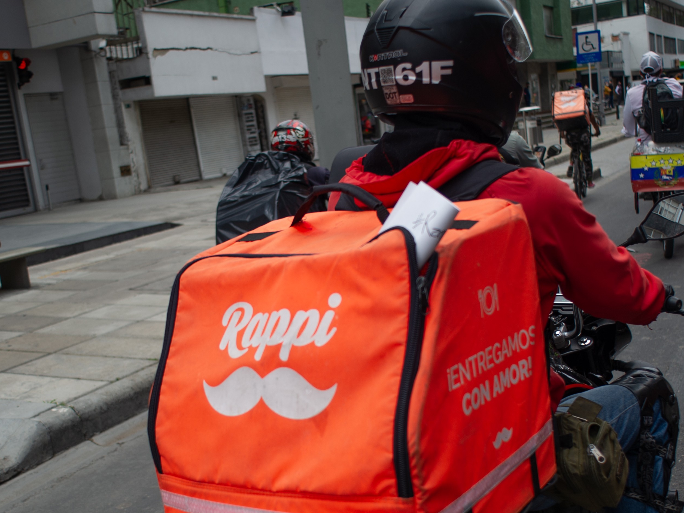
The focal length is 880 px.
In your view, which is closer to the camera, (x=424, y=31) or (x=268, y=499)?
(x=268, y=499)

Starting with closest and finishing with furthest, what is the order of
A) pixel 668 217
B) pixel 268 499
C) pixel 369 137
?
pixel 268 499
pixel 668 217
pixel 369 137

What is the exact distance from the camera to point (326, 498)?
1.42 metres

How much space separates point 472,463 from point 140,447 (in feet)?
14.0

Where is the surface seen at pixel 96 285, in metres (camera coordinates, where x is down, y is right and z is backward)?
(0.35, -2.97, -10.50)

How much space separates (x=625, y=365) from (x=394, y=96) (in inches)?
43.3

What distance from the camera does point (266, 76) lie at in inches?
1156

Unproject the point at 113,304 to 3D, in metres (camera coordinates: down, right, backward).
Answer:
(0.51, -2.43, -9.25)

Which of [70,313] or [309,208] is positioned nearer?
[309,208]

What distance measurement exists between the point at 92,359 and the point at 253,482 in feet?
19.2

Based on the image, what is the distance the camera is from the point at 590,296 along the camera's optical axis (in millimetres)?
2035

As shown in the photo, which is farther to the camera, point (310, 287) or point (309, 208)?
point (309, 208)

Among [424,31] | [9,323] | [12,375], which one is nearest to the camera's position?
[424,31]

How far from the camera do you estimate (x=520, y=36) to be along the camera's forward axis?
2324 mm

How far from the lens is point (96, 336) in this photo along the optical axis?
786cm

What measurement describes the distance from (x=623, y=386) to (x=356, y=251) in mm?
1137

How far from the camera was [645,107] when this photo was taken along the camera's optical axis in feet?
32.3

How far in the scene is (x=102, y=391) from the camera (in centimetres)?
616

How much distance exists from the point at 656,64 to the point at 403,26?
34.1ft

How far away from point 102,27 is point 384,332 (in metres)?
19.9

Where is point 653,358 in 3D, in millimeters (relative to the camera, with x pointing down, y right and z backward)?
(672, 2044, -5755)

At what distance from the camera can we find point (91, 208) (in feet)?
66.3

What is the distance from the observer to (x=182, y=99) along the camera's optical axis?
26561 mm
